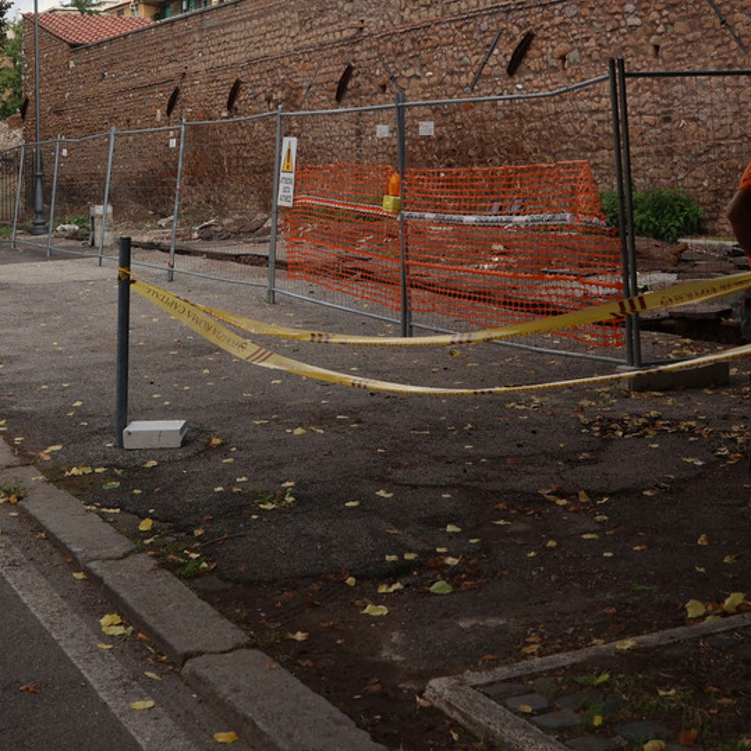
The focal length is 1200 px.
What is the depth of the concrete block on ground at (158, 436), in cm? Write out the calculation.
Edge pixels: (122, 435), (186, 433)
Physical size ~ 36.3 cm
Apparent size = sqrt((186 - 122)**2 + (435 - 433)**2) = 64 px
Distance = focal length * physical size / apparent size = 1200 * 36.3 / 64 = 680.6 cm
